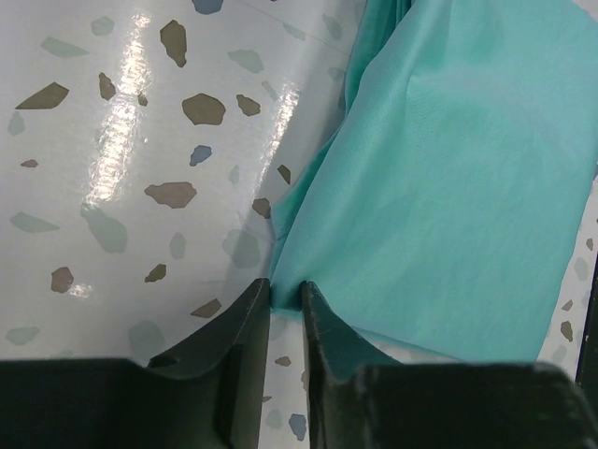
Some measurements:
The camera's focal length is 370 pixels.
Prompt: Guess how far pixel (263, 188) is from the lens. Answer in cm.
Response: roughly 17.7 centimeters

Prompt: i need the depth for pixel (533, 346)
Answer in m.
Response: roughly 0.216 meters

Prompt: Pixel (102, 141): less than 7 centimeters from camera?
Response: no

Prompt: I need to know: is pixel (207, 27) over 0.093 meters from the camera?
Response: yes

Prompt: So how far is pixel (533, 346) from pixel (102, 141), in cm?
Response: roughly 25.5 centimeters

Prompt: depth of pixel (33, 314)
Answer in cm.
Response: roughly 14.1 centimeters

